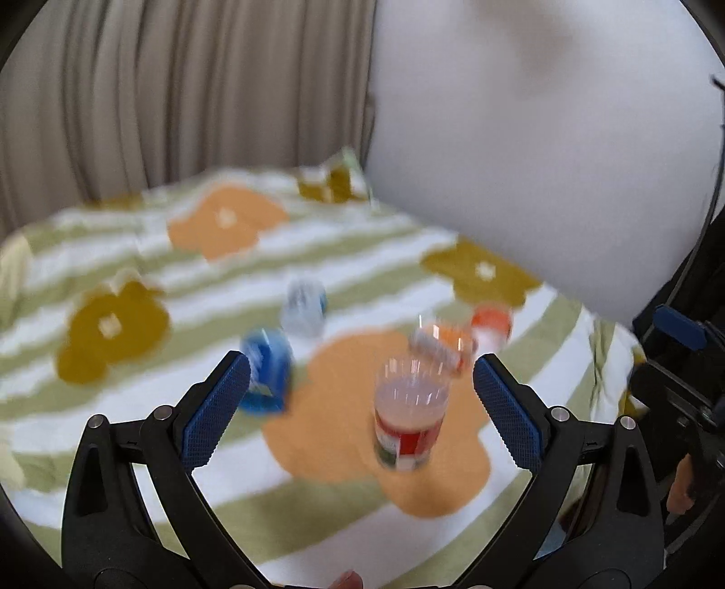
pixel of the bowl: not in view
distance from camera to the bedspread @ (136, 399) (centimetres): 25
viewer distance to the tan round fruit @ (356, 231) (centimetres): can't see any tan round fruit
